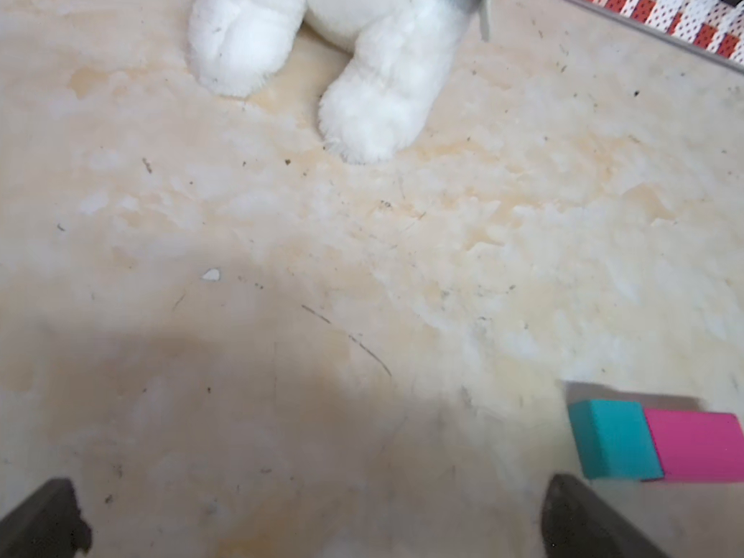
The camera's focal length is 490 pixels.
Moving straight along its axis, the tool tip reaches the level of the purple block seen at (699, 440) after 10 centimeters.
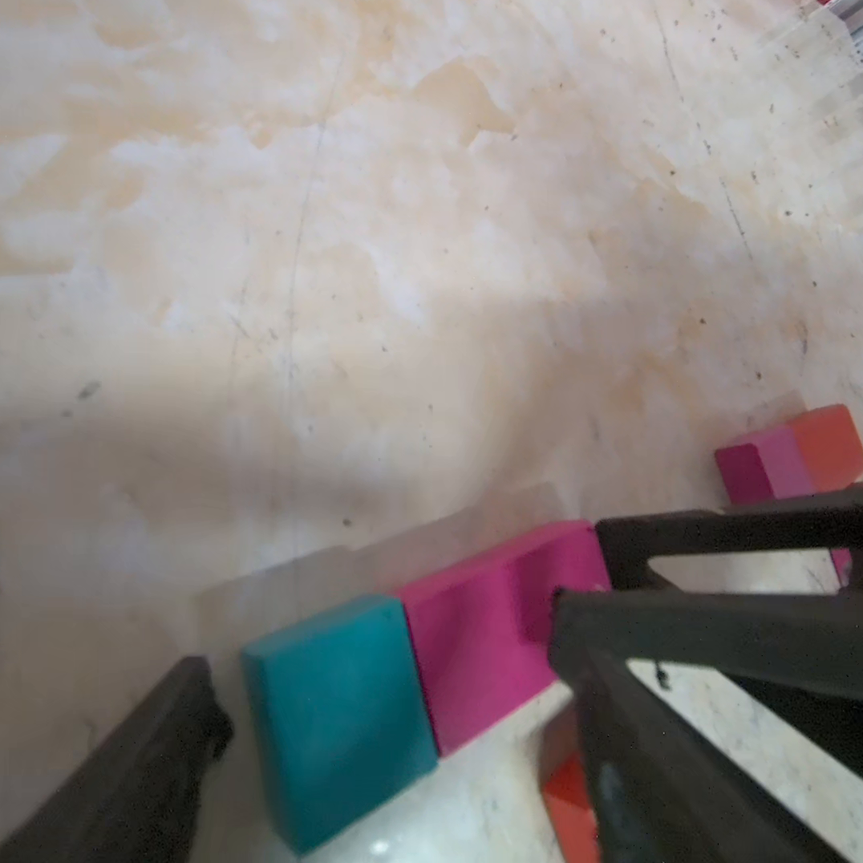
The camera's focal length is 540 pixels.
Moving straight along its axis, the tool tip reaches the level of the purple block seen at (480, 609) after 2 centimeters.
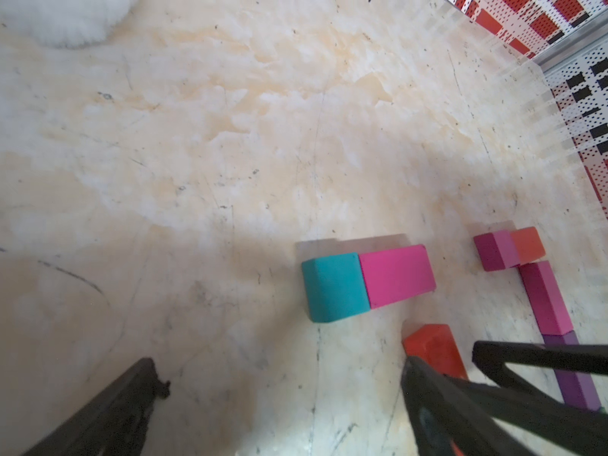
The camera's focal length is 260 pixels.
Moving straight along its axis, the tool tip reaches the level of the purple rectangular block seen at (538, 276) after 13 centimeters.
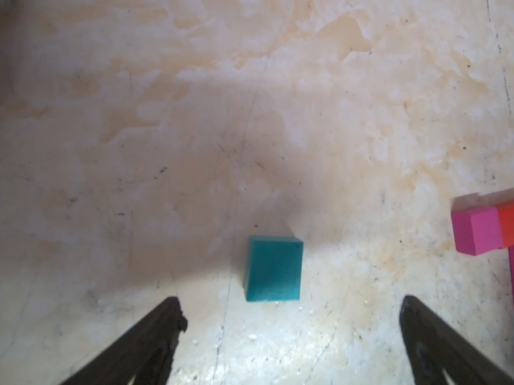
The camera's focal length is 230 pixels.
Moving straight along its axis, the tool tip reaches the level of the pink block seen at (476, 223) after 7 centimeters.
